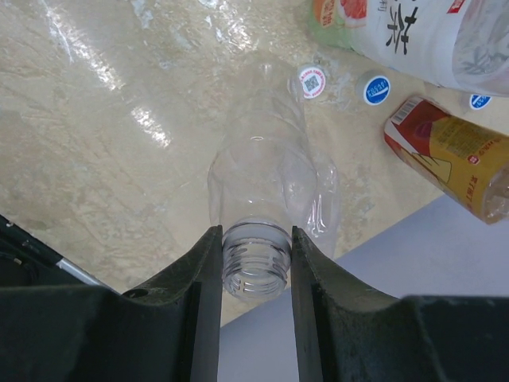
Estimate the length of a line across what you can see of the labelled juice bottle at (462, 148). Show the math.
Physical span ≈ 6.0 cm
Edge pixels: (435, 185), (479, 126)
Span in the image = √((479 − 435)² + (185 − 126)²) = 74 px
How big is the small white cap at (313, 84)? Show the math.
Physical span ≈ 3.1 cm
Edge pixels: (308, 65), (317, 96)
Span in the image = √((317 − 308)² + (96 − 65)²) = 32 px
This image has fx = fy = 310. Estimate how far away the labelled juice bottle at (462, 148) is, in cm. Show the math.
Depth = focal length × physical span ÷ span in the image = 310 × 6.0 ÷ 74 = 25.1 cm
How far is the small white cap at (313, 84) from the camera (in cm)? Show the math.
Depth = focal length × physical span ÷ span in the image = 310 × 3.1 ÷ 32 = 30.0 cm
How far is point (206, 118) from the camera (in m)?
0.295
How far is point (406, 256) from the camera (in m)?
0.414
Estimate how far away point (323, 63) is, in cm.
29.2
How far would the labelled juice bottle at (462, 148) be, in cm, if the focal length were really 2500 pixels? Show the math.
Depth = focal length × physical span ÷ span in the image = 2500 × 6.0 ÷ 74 = 202.7 cm
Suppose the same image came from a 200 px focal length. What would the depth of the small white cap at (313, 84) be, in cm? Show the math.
Depth = focal length × physical span ÷ span in the image = 200 × 3.1 ÷ 32 = 19.4 cm
